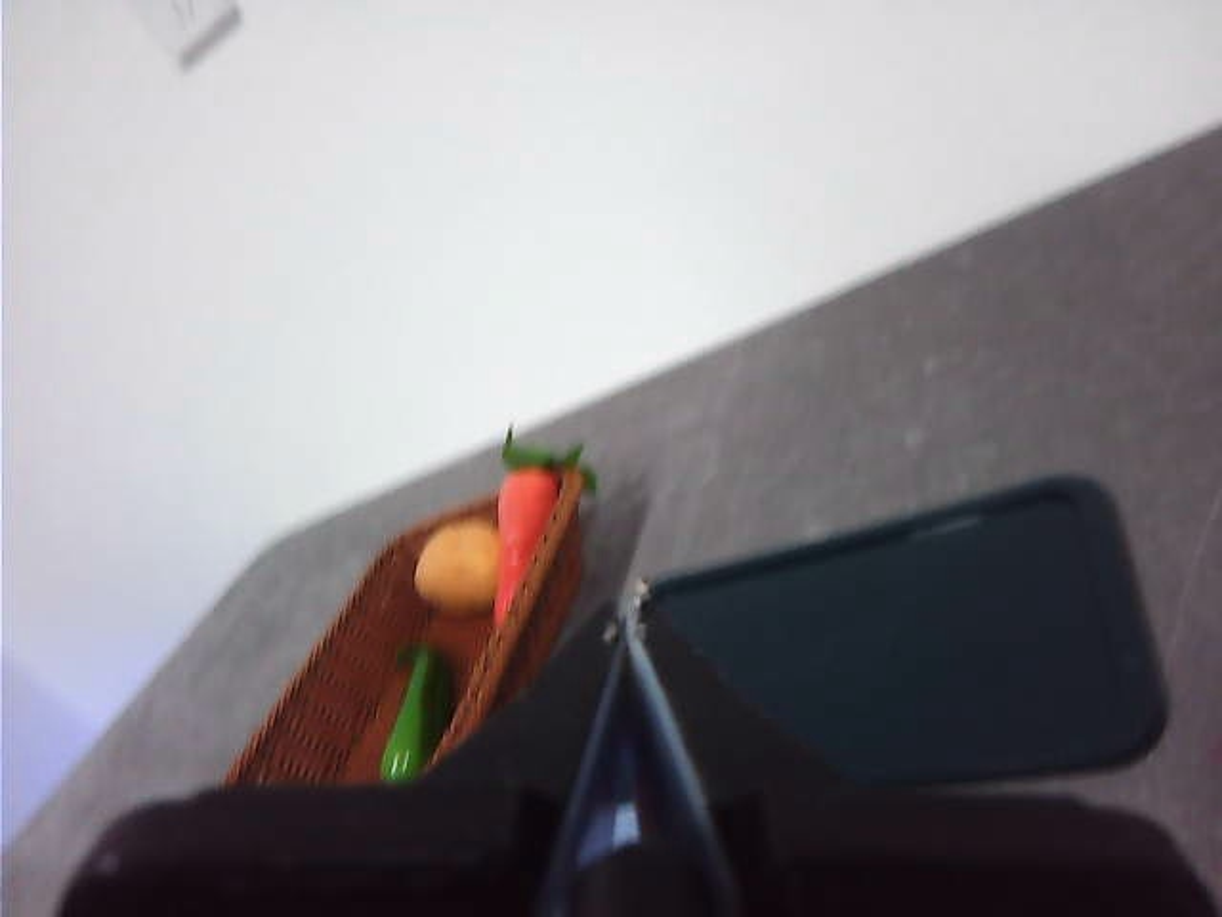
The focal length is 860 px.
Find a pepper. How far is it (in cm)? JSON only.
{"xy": [411, 717], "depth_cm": 49.2}
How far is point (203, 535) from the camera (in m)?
1.100
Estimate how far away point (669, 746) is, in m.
0.090
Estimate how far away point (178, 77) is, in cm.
78.3
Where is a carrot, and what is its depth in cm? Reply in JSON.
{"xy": [520, 526], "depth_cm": 56.2}
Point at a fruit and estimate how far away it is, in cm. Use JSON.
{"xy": [461, 566], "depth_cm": 57.9}
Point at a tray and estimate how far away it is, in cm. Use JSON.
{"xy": [917, 633], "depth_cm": 39.7}
